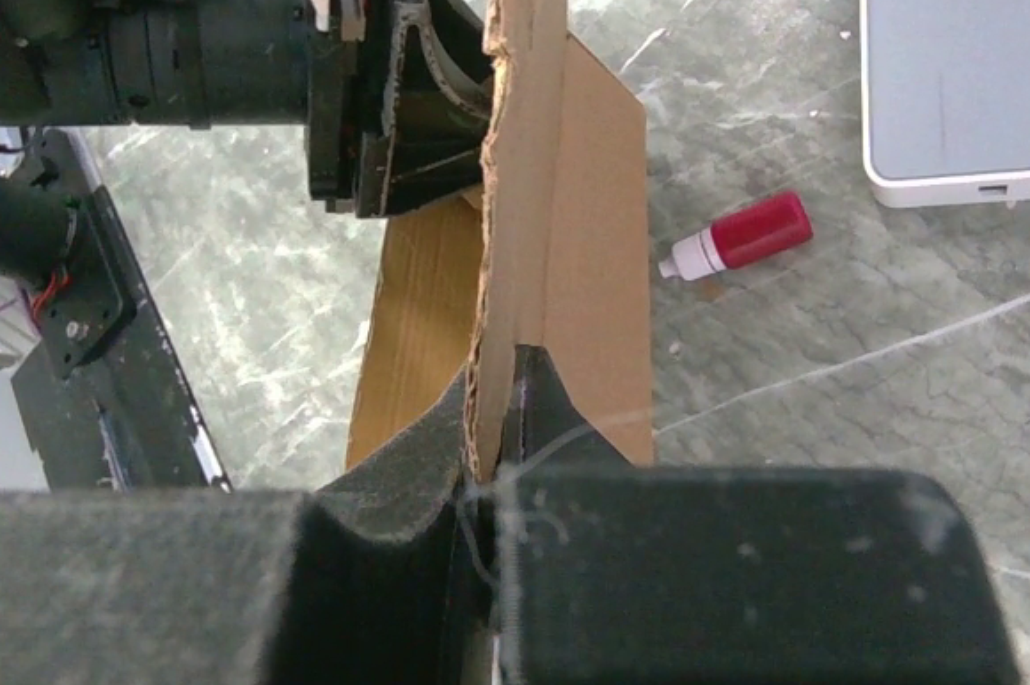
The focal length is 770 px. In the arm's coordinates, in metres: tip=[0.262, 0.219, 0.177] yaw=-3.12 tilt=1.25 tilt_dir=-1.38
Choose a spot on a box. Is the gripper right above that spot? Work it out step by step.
Box: pixel (977, 100)
Spot straight below the gripper: (736, 446)
Offset right in the picture ≈ 0.097 m
Offset up in the picture ≈ 0.107 m
Picture right, in the arm's axes = (cos(yaw), sin(yaw)) = (cos(-3.12), sin(-3.12)) = (-1.000, -0.022)
Picture up, in the arm's axes = (-sin(yaw), cos(yaw)) = (0.022, -1.000)
Move = offset right * picture right + offset up * picture up = 0.097 * (-1.000, -0.022) + 0.107 * (0.022, -1.000) = (-0.095, -0.109) m
Target = tip + move = (0.262, 0.219) + (-0.095, -0.109) = (0.167, 0.110) m
Length of the move = sqrt((-0.095)^2 + (-0.109)^2) = 0.145 m
Lined up (within 0.02 m)? 0.145 >= 0.02, so no
